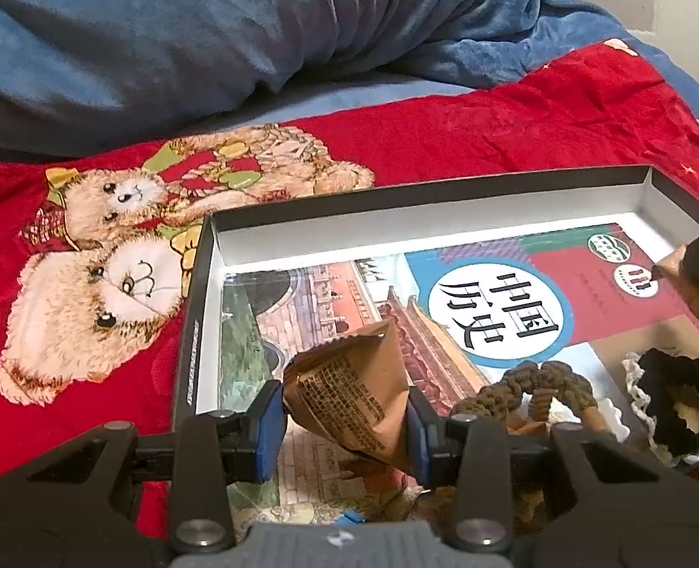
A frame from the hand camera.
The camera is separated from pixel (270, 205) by 11 inches.
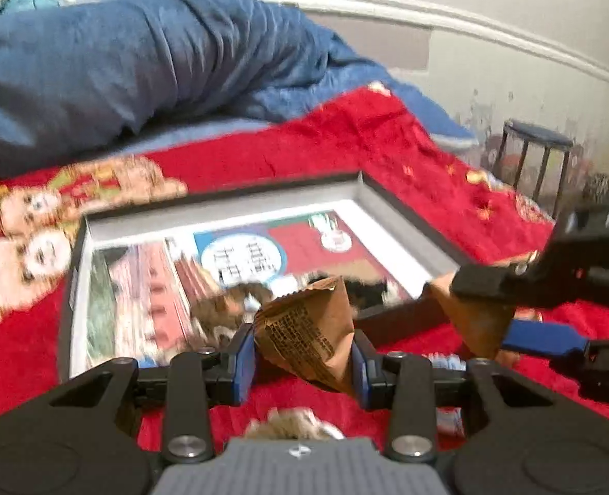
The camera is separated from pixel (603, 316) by 11 inches.
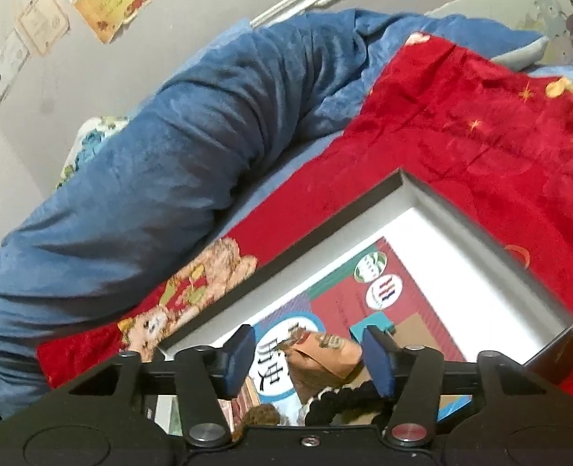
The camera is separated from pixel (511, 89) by 13 inches.
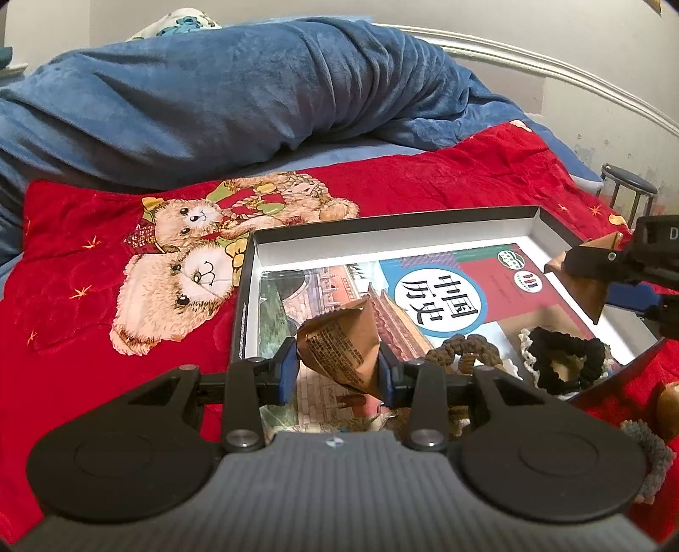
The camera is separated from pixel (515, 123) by 22 inches.
